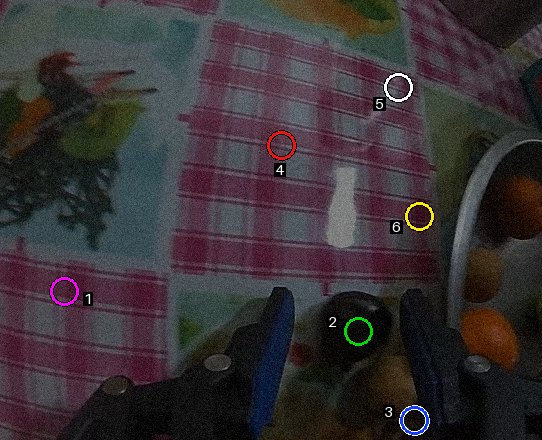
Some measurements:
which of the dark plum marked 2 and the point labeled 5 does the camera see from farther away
the point labeled 5
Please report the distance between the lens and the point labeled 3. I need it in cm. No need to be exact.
approximately 13 centimetres
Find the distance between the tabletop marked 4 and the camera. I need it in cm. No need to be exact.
approximately 15 centimetres
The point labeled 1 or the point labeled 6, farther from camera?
the point labeled 6
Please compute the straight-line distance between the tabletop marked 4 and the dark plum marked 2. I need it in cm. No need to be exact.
approximately 8 centimetres
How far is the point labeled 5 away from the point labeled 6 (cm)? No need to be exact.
approximately 8 centimetres
